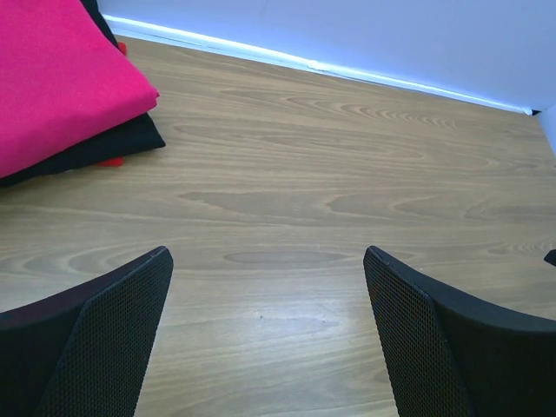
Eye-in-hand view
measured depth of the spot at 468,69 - 62 cm
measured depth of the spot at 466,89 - 66 cm
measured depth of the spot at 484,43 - 57 cm
